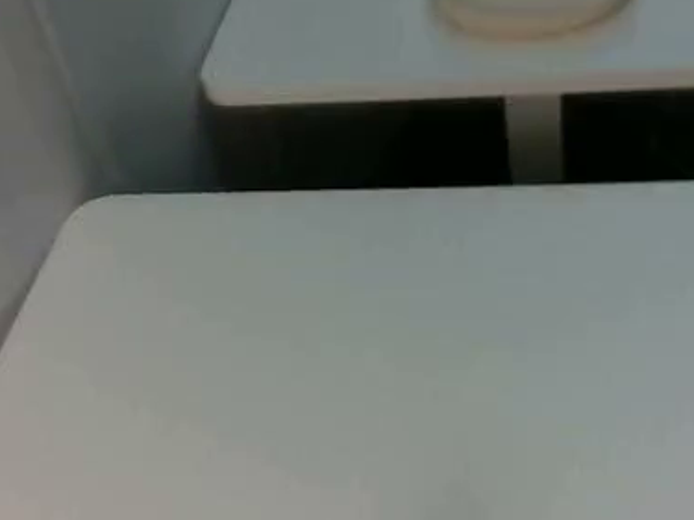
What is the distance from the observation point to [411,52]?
1.008m

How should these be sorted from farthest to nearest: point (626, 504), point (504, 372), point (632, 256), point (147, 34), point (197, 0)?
point (197, 0)
point (147, 34)
point (632, 256)
point (504, 372)
point (626, 504)

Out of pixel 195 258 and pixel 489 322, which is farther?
pixel 195 258

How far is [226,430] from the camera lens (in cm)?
76.9

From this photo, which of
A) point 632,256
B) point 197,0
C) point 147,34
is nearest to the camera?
point 632,256

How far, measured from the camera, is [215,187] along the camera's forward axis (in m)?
1.164

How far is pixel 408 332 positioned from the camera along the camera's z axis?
0.803 meters

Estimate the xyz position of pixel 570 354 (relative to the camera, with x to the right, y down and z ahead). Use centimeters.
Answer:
(15.0, 6.3, 75.9)

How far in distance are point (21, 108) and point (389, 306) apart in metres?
0.313

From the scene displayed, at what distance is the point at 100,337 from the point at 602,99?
48.7cm

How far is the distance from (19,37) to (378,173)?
381 millimetres

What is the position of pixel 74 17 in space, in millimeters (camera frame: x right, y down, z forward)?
(-214, -190, 919)

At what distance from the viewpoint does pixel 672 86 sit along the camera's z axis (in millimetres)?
926

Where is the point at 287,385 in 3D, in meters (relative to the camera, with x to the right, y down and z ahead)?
(-0.041, 0.088, 0.788)

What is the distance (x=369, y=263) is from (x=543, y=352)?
0.541ft

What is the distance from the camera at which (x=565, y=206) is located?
0.870 m

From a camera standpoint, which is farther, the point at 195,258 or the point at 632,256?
the point at 195,258

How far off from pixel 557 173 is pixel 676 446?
396 mm

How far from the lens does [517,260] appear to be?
835 millimetres

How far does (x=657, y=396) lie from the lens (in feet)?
2.359

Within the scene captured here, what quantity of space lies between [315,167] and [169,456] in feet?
1.437

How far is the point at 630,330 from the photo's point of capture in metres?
0.764
